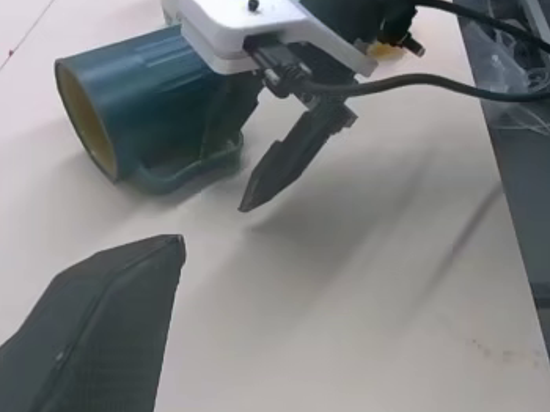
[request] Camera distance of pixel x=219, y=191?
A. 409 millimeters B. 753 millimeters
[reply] A. 409 millimeters
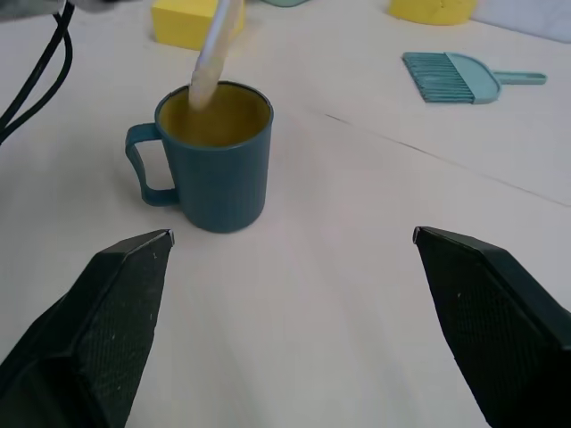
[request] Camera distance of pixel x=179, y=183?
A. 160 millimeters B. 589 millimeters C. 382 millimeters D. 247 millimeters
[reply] D. 247 millimeters
